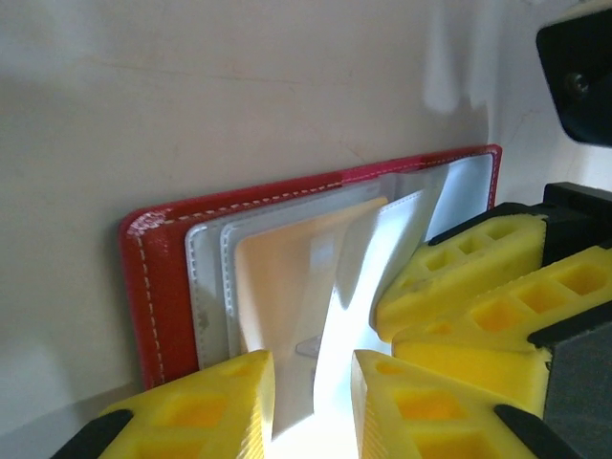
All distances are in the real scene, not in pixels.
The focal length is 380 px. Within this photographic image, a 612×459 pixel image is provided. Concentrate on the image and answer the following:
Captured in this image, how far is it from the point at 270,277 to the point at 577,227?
3.94 inches

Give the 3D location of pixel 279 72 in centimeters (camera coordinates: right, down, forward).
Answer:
(-0.6, -3.6, 8.5)

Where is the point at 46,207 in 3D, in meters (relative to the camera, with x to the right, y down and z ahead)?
(-0.044, -0.004, 0.062)

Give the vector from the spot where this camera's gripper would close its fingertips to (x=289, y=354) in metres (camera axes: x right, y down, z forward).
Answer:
(-0.006, -0.001, 0.009)

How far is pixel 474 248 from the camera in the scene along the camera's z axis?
12.9cm

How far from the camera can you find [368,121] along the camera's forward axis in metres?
0.109

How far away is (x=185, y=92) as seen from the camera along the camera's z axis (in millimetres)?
72

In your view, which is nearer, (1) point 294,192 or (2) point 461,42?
(1) point 294,192

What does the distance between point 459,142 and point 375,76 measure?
0.193ft

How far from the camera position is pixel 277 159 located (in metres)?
0.092

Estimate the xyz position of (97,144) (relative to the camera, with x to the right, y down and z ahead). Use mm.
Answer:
(-36, -15, 65)

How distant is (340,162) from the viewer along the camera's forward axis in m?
0.106

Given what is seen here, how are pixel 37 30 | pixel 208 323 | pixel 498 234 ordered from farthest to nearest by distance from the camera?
pixel 498 234 > pixel 208 323 > pixel 37 30

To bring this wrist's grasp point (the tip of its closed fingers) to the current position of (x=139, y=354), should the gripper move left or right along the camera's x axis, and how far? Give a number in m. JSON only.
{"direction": "left", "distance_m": 0.036}

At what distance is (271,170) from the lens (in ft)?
0.299

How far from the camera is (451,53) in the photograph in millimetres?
127

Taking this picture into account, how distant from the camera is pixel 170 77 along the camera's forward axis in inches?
2.75

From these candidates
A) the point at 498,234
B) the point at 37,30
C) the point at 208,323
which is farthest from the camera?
the point at 498,234

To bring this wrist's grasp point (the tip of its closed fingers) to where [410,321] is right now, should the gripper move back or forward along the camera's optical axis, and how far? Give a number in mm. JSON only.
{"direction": "forward", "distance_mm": 25}

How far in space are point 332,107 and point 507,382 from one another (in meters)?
0.079

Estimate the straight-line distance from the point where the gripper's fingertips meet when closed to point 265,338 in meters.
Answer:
0.014

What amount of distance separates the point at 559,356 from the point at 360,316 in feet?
0.178

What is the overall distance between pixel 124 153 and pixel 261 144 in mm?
30

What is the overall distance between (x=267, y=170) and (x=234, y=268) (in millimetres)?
25

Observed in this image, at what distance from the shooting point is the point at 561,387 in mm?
84

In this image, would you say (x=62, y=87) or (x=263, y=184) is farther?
(x=263, y=184)

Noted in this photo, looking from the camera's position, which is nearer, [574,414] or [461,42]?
[574,414]
